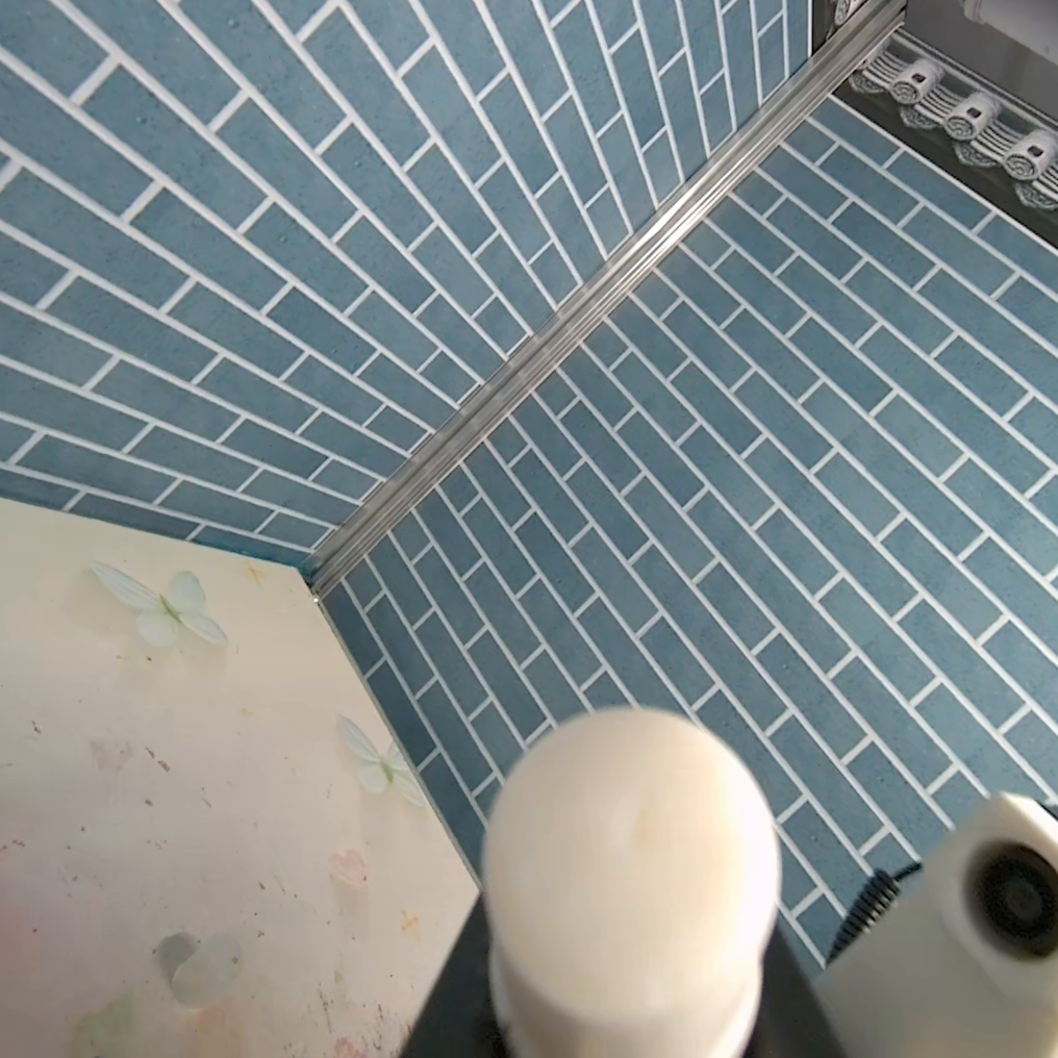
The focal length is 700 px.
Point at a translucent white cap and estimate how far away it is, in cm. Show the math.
Pixel: (630, 860)
Opposite edges: (484, 884), (778, 884)
Apparent size = 778 - 484 = 294 px
True size ≈ 2.6 cm
Depth = focal length * true size / apparent size = 700 * 2.6 / 294 = 6.2 cm
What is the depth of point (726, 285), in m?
0.80
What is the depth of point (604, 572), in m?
0.76
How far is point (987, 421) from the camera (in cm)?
68.5
